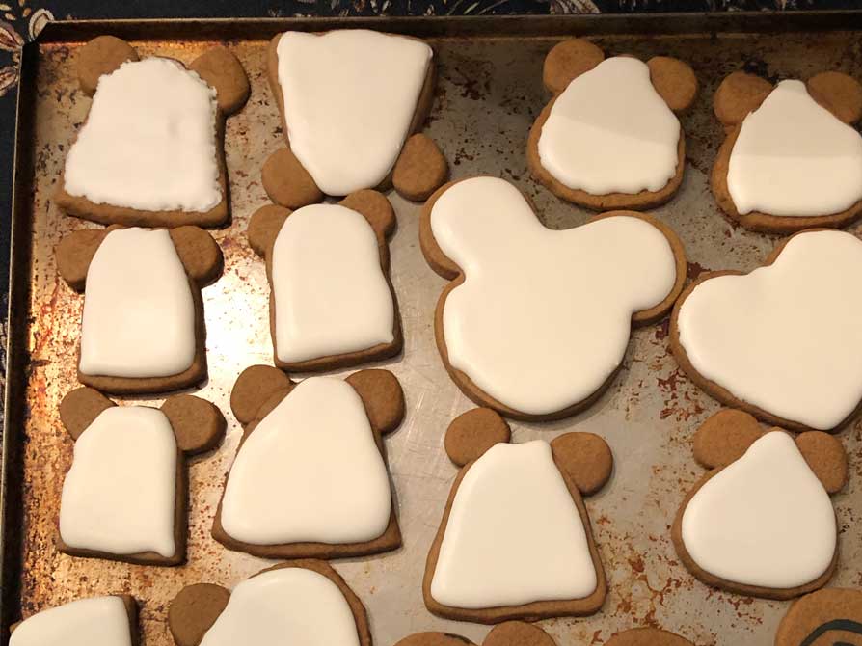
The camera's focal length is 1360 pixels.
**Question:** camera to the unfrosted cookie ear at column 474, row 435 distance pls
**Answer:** About 54.7 centimeters.

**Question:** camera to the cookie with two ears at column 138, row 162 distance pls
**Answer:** About 57.8 centimeters.

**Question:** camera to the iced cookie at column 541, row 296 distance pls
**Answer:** About 55.5 centimeters.

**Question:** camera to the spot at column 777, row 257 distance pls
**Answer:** About 56.5 centimeters.

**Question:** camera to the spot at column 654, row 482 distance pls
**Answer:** About 55.2 centimeters.

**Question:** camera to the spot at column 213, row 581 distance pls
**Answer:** About 54.6 centimeters.

